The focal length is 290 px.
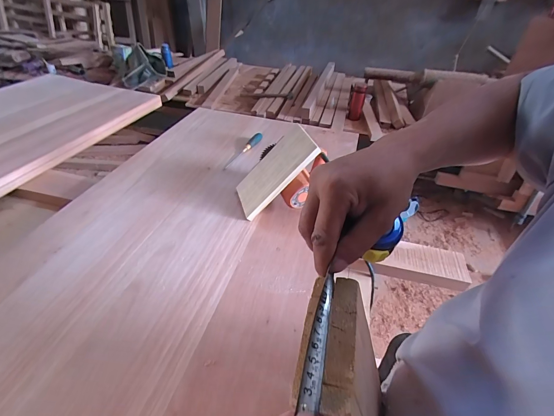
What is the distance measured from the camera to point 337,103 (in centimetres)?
263.5

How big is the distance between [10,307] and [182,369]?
0.393 m

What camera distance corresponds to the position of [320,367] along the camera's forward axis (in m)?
0.202

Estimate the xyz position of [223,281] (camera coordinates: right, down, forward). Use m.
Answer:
(-0.122, 0.166, 0.655)

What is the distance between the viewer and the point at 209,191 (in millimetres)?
943

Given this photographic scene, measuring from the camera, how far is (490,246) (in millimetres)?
2031

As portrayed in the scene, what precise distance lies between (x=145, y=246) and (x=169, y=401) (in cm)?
36.3

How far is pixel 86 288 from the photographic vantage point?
2.071 ft

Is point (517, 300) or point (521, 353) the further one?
point (517, 300)

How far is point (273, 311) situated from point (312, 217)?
0.409 metres

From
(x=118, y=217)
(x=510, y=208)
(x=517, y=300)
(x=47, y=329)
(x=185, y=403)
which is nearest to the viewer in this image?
(x=517, y=300)

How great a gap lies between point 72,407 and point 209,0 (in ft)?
8.376

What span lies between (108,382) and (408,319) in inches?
59.88

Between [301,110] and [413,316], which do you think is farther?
[301,110]

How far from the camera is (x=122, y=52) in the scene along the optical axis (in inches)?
88.39

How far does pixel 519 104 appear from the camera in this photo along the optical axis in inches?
12.56

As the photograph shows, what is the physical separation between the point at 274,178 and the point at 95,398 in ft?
1.915

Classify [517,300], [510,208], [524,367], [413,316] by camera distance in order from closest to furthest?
[524,367] → [517,300] → [413,316] → [510,208]

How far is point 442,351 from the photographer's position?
0.269 metres

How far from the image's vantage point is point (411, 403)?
273mm

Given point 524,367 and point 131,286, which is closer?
point 524,367

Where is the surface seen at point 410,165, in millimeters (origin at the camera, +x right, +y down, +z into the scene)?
(118, -38, 258)

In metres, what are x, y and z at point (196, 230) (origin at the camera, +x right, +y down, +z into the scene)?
(-0.218, 0.061, 0.790)
